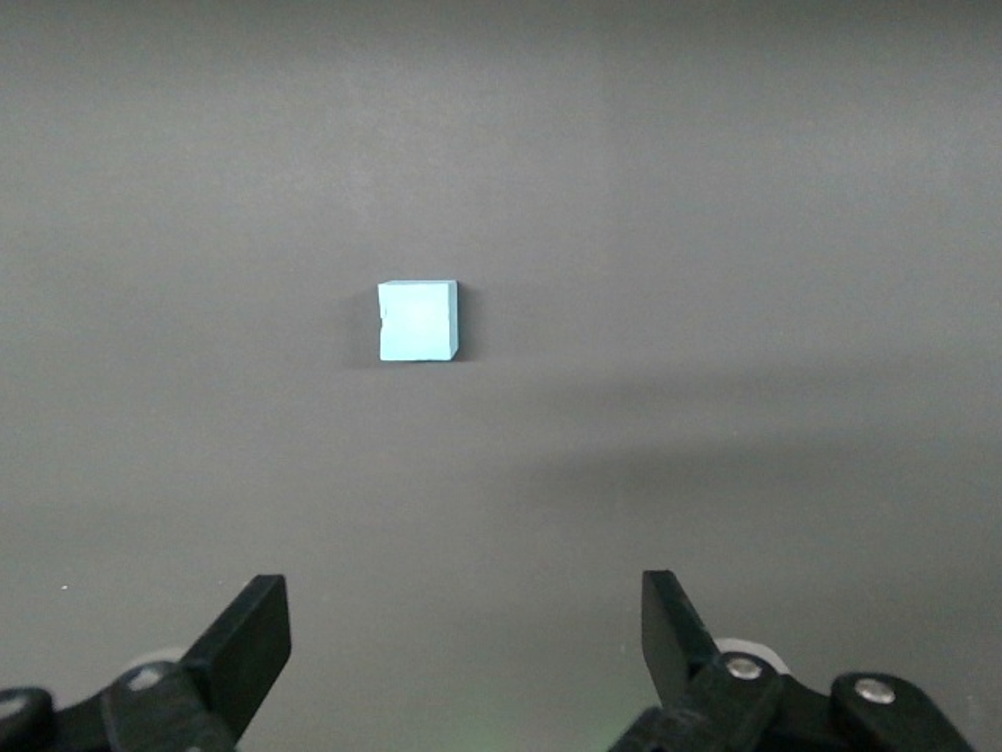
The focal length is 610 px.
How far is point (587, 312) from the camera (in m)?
0.54
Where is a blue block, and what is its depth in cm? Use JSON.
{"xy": [418, 309], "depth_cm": 49.0}
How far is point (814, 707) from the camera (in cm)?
10.1
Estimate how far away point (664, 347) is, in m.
0.55
